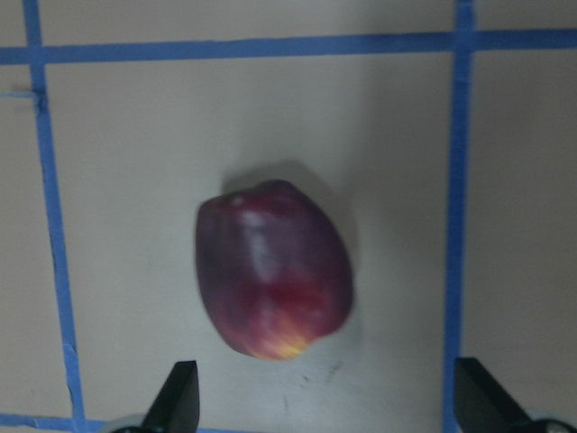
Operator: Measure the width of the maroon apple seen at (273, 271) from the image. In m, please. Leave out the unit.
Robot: 0.081
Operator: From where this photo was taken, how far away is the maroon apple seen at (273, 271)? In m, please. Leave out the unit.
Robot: 0.203
